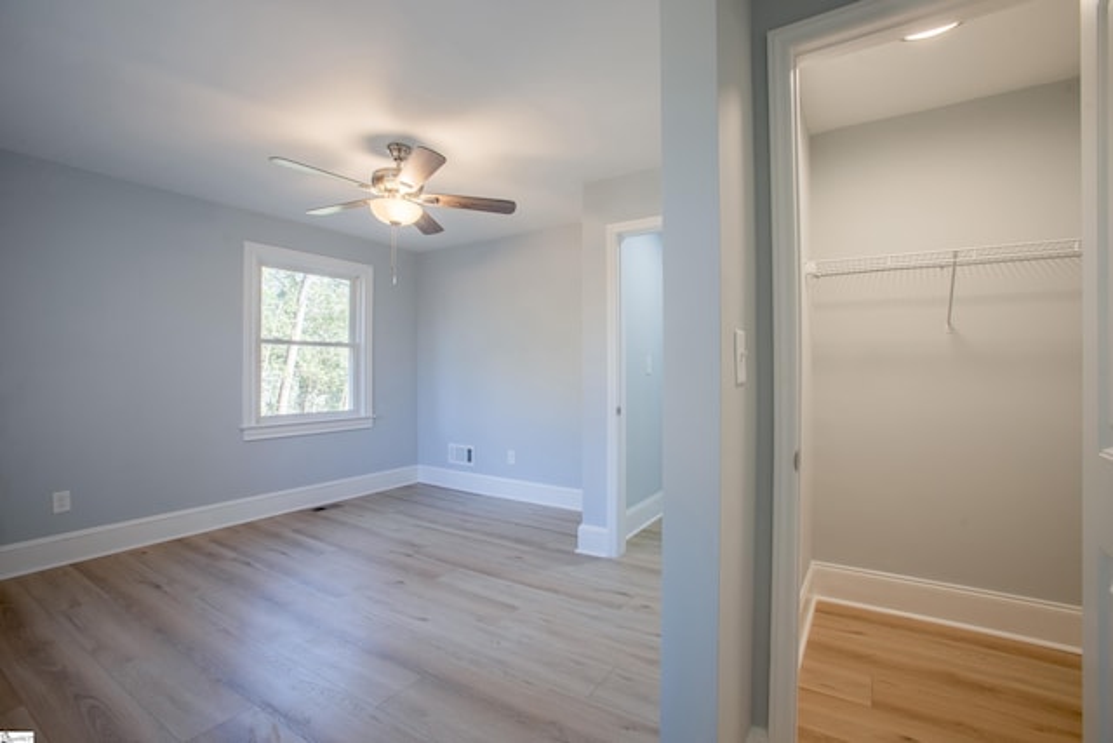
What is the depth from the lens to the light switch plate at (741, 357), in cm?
117.6
